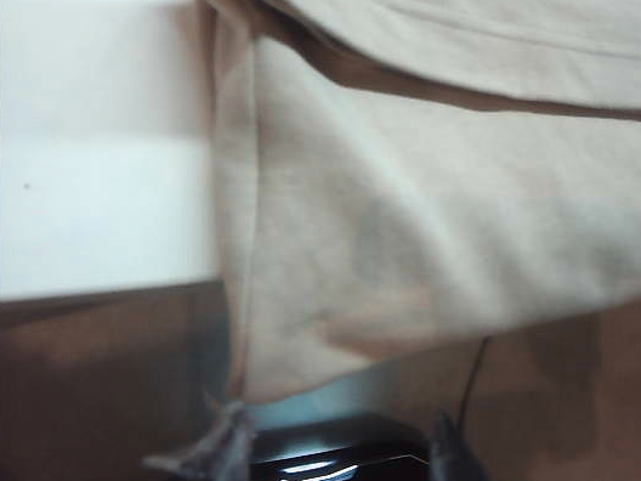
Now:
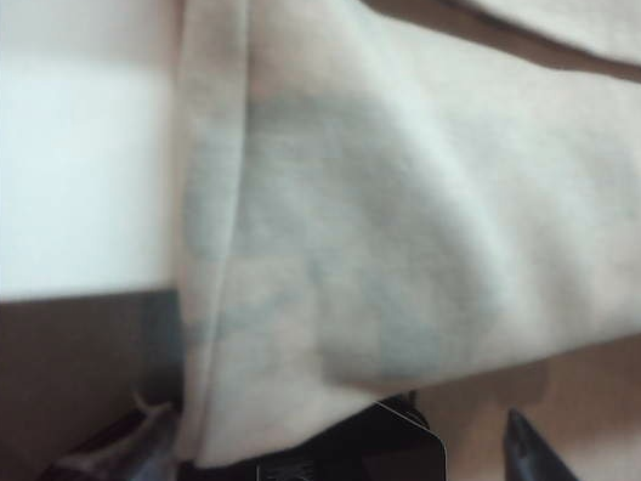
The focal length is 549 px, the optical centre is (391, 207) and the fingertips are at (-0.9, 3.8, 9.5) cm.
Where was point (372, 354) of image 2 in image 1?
[359, 319]
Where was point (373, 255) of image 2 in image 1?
[351, 246]
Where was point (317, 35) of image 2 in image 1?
[299, 105]
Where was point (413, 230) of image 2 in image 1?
[379, 227]
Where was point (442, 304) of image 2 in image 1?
[407, 281]
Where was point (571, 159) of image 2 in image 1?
[503, 175]
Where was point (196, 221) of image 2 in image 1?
[230, 228]
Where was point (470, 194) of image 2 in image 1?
[420, 201]
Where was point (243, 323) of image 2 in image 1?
[266, 293]
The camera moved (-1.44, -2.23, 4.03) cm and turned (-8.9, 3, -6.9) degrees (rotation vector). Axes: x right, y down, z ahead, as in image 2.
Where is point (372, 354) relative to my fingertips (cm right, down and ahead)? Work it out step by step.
Match in image 1: (359, 319)
Lens distortion: small
With the camera's turn undone = (359, 319) rotated by (8.9, -3, 6.9) degrees = (323, 226)
Disparity in y = 226 - 354 = -128 px
Pixels from centre = 226 - 207 = 19 px
Depth = (focal length · move down - pixels from centre · move ahead) / disparity = (549 · (-2.23) - 19 · 4.03) / (-128) = (-1224.27 - 76.57) / (-128) = -1300.84 / (-128) = 10.2 cm
Right of the camera = (x - centre x) · depth / focal length = (372 - 391) · 10.2 / 549 = -0.4 cm
Down from the camera = (y - centre y) · depth / focal length = (354 - 207) · 10.2 / 549 = 2.7 cm
From the fingertips = (right, down, depth) - fingertips = (-0.4, 2.7, 10.2) - (-0.9, 3.8, 9.5) = (0.5, -1.1, 0.7) cm
Would closing now pinch that exact spot? maybe
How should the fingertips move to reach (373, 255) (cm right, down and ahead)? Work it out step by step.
Match in image 1: (351, 246)
Lens distortion: small
With the camera's turn undone = (351, 246) rotated by (8.9, -3, 6.9) degrees = (323, 154)
Disparity in y = 154 - 255 = -101 px
Pixels from centre = 154 - 207 = -53 px
Depth = (focal length · move down - pixels from centre · move ahead) / disparity = (549 · (-2.23) - (-53) · 4.03) / (-101) = (-1224.27 - (-213.59)) / (-101) = -1010.68 / (-101) = 10.0 cm
Right of the camera = (x - centre x) · depth / focal length = (373 - 391) · 10.0 / 549 = -0.3 cm
Down from the camera = (y - centre y) · depth / focal length = (255 - 207) · 10.0 / 549 = 0.9 cm
From the fingertips = (right, down, depth) - fingertips = (-0.3, 0.9, 10.0) - (-0.9, 3.8, 9.5) = (0.6, -2.9, 0.5) cm
Would closing now pinch that exact spot? no
